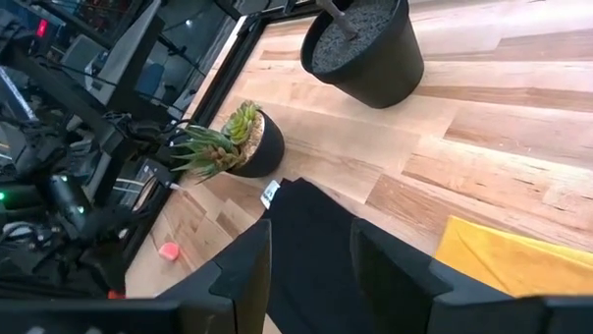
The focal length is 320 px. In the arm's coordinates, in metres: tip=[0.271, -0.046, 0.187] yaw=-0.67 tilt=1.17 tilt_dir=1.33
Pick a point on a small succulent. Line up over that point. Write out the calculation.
Small succulent: pixel (238, 127)
Going straight down, the gripper lands at: (498, 323)
Error right in the picture ≈ -0.209 m
Error up in the picture ≈ 0.273 m
Picture right, in the arm's axes = (cos(yaw), sin(yaw)) = (cos(-0.67), sin(-0.67)) = (0.784, -0.621)
Picture up, in the arm's axes = (-sin(yaw), cos(yaw)) = (0.621, 0.784)
Move = error right * picture right + error up * picture up = -0.209 * (0.784, -0.621) + 0.273 * (0.621, 0.784) = (0.006, 0.344) m
Target = tip + move = (0.271, -0.046) + (0.006, 0.344) = (0.277, 0.298) m
Length of the move = sqrt(0.006^2 + 0.344^2) = 0.344 m
Lined up before moving (within 0.02 m)? 0.344 >= 0.02, so no
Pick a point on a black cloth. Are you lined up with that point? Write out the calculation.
Black cloth: pixel (319, 312)
Going straight down, the gripper lands at: (498, 323)
Error right in the picture ≈ -0.143 m
Error up in the picture ≈ 0.028 m
Picture right, in the arm's axes = (cos(yaw), sin(yaw)) = (cos(-0.67), sin(-0.67)) = (0.784, -0.621)
Picture up, in the arm's axes = (-sin(yaw), cos(yaw)) = (0.621, 0.784)
Move = error right * picture right + error up * picture up = -0.143 * (0.784, -0.621) + 0.028 * (0.621, 0.784) = (-0.095, 0.111) m
Target = tip + move = (0.271, -0.046) + (-0.095, 0.111) = (0.176, 0.065) m
Length of the move = sqrt((-0.095)^2 + 0.111^2) = 0.146 m
Lined up (within 0.02 m)? 0.146 >= 0.02, so no
